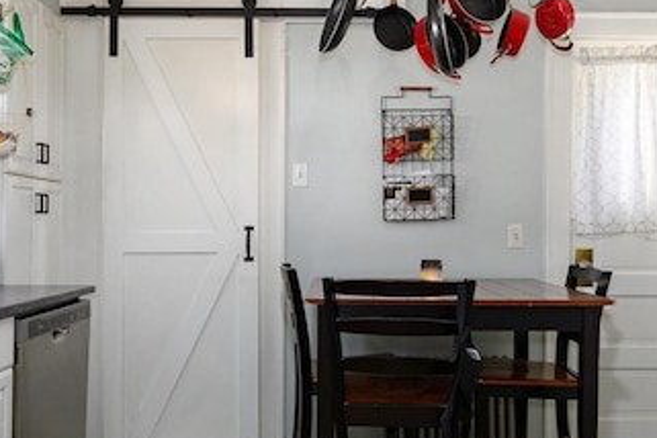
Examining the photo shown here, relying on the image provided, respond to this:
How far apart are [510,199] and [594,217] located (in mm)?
402

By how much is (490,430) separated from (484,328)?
1229mm

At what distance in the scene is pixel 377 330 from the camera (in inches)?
97.9

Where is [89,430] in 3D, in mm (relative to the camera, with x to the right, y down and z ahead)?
(-1132, 1000, 3691)

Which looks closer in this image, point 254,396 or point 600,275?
point 600,275

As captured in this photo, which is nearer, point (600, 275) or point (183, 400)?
point (600, 275)

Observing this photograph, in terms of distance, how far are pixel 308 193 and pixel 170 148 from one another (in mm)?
684

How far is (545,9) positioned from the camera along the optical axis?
2929 mm

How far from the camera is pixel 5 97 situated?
294 cm

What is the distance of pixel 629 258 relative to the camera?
381 centimetres

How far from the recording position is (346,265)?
12.3 feet

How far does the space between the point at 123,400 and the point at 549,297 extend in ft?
6.73

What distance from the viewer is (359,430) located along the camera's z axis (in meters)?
3.71

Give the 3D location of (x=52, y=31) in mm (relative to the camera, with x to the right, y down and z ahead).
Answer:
(-1254, -849, 3537)

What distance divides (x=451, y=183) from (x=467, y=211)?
0.16m

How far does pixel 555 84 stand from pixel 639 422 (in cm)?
166

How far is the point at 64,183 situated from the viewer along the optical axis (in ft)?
12.1

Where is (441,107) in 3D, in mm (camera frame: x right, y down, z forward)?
(533, -530, 3761)

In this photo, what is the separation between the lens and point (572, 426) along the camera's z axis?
380 cm

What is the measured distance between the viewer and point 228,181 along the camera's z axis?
12.2ft

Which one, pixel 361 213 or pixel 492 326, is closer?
pixel 492 326
